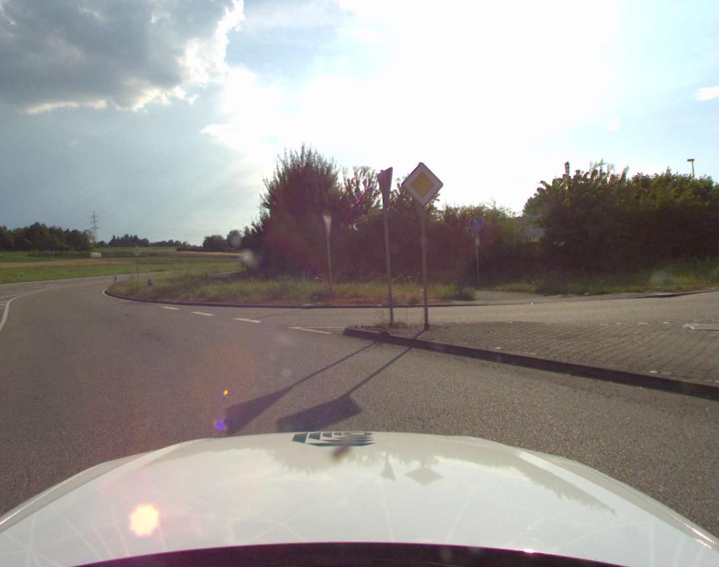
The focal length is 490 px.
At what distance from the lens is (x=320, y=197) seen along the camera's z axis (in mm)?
33214

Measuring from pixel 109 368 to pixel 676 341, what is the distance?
28.3ft

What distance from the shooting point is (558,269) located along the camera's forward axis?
936 inches

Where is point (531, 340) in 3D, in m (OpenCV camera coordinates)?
(2.59, 0.84, 7.74)

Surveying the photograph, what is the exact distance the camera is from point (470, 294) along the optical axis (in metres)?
16.6

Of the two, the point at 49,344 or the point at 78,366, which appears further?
the point at 49,344

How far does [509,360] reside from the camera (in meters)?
6.97

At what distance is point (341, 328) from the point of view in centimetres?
1064

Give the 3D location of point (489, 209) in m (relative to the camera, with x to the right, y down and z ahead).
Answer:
(6.99, -4.06, 27.05)

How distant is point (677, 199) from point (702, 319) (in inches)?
715

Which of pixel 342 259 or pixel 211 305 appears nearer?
pixel 211 305

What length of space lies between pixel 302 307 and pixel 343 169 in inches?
670

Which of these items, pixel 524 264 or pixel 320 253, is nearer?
pixel 524 264

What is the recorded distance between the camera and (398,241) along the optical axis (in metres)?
25.3

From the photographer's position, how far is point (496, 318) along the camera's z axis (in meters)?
11.5

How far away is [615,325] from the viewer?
9486 mm

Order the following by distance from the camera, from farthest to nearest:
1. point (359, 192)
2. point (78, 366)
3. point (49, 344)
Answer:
point (359, 192) → point (49, 344) → point (78, 366)

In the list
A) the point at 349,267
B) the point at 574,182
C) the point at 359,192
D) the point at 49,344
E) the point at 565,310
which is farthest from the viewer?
the point at 359,192

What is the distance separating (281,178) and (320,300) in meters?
19.8

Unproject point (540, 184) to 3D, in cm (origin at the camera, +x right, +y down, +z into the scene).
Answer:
(882, -487, 2444)

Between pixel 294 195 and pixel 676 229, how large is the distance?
23177 mm

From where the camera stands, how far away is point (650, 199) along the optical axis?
2568 cm

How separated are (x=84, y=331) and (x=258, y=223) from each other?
941 inches
